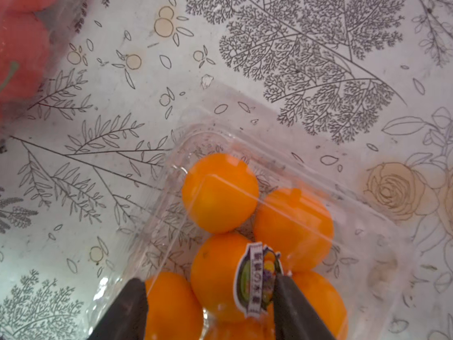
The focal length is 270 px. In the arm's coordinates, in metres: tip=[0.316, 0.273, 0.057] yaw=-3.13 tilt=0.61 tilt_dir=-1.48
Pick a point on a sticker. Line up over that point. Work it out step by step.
Sticker: at (255, 280)
Going straight down, the gripper lands at: (210, 286)
Error right in the image ≈ 0.016 m
Error up in the image ≈ 0.005 m
Image right, in the arm's axes = (cos(yaw), sin(yaw)) = (cos(-3.13), sin(-3.13)) = (-1.000, -0.012)
Image up, in the arm's axes = (-sin(yaw), cos(yaw)) = (0.012, -1.000)
Move = error right * image right + error up * image up = 0.016 * (-1.000, -0.012) + 0.005 * (0.012, -1.000) = (-0.016, -0.005) m
Target = tip + move = (0.316, 0.273) + (-0.016, -0.005) = (0.300, 0.268) m
Distance to move = sqrt((-0.016)^2 + (-0.005)^2) = 0.017 m
Already lined up (within 0.02 m)? 0.017 < 0.02, so yes
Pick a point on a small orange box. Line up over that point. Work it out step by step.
Small orange box: at (294, 223)
Going straight down, the gripper lands at: (210, 286)
Error right in the image ≈ 0.033 m
Error up in the image ≈ 0.021 m
Image right, in the arm's axes = (cos(yaw), sin(yaw)) = (cos(-3.13), sin(-3.13)) = (-1.000, -0.012)
Image up, in the arm's axes = (-sin(yaw), cos(yaw)) = (0.012, -1.000)
Move = error right * image right + error up * image up = 0.033 * (-1.000, -0.012) + 0.021 * (0.012, -1.000) = (-0.033, -0.021) m
Target = tip + move = (0.316, 0.273) + (-0.033, -0.021) = (0.283, 0.252) m
Distance to move = sqrt((-0.033)^2 + (-0.021)^2) = 0.039 m
Already lined up (within 0.02 m)? 0.039 >= 0.02, so no
